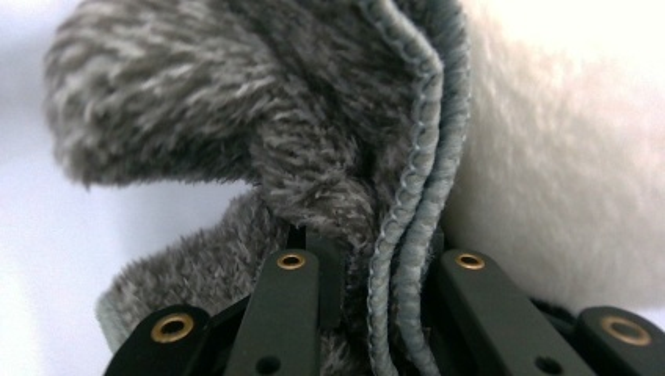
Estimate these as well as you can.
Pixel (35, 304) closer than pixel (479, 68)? nope
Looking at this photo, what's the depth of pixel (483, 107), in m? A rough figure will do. 0.07 m
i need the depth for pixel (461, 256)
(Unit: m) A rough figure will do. 0.08 m
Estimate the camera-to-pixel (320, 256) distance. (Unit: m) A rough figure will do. 0.08 m
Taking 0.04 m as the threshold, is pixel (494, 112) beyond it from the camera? yep
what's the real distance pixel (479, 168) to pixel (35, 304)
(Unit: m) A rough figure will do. 0.15 m
